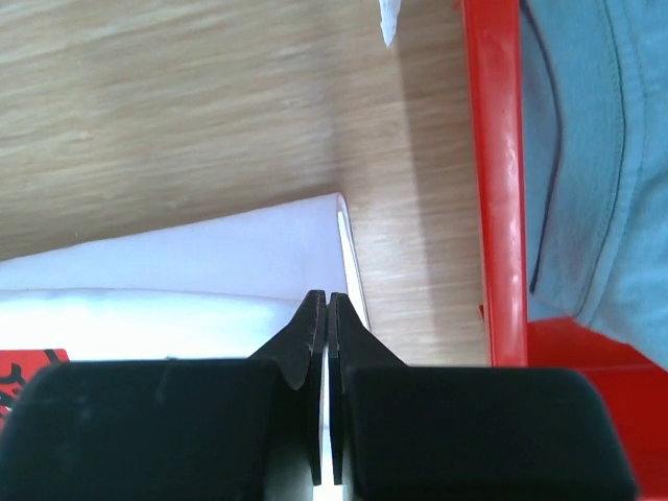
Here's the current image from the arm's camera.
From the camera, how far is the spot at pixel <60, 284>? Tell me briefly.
The spot at pixel <60, 284> is at a depth of 208 millimetres.
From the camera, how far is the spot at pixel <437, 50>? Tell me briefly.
The spot at pixel <437, 50> is at a depth of 183 millimetres.
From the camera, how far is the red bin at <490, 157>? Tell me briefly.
The red bin at <490, 157> is at a depth of 130 millimetres.
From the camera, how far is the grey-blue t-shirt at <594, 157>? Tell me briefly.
The grey-blue t-shirt at <594, 157> is at a depth of 149 millimetres.
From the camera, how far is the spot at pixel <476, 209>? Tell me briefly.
The spot at pixel <476, 209> is at a depth of 211 millimetres.
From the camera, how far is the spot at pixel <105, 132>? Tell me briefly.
The spot at pixel <105, 132> is at a depth of 219 millimetres.
